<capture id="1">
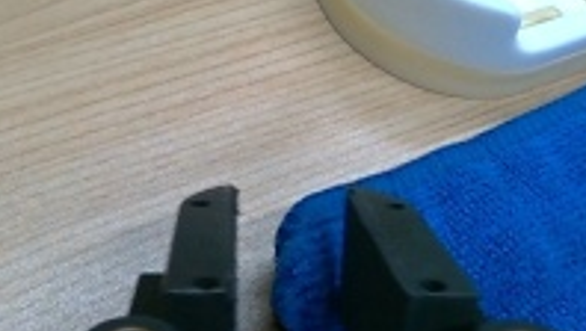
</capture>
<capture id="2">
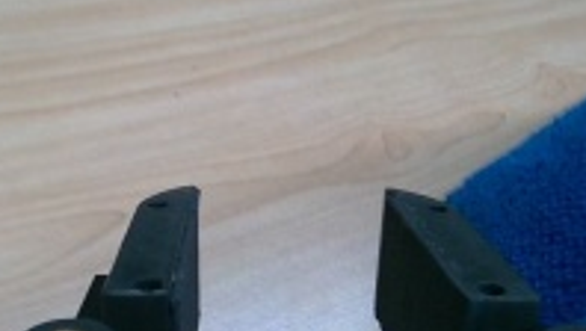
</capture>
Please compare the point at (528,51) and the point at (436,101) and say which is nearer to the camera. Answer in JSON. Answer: {"result": "point at (436,101)"}
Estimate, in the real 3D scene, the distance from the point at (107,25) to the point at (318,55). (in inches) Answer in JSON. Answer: {"result_in": 3.3}
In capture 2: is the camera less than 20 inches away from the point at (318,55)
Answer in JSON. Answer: {"result": true}
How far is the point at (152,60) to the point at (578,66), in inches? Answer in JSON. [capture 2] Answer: {"result_in": 7.9}
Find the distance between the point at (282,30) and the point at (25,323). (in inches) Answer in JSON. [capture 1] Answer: {"result_in": 3.5}
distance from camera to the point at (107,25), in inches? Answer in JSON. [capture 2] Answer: {"result_in": 9.7}
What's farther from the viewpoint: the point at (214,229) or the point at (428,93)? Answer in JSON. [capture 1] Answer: {"result": "point at (428,93)"}
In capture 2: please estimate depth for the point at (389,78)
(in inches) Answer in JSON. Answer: {"result_in": 10.7}
